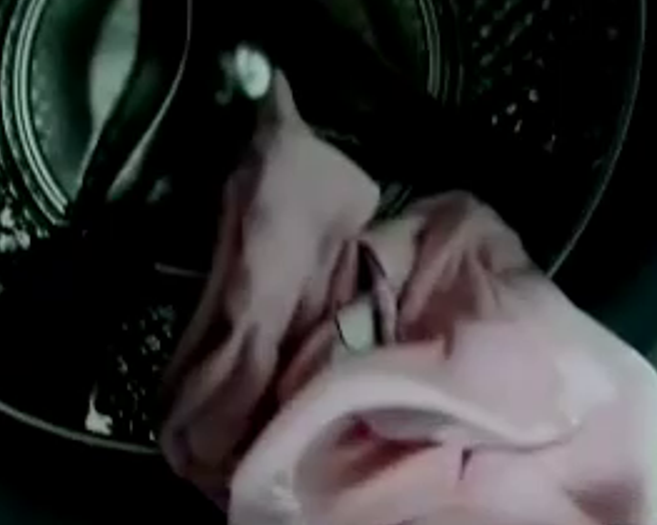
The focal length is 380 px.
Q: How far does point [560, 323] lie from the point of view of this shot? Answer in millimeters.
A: 110
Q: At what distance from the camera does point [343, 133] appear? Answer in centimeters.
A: 51.2
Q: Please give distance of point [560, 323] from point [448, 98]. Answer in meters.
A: 0.457
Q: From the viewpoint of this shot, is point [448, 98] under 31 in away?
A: Yes
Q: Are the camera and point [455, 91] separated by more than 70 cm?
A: No
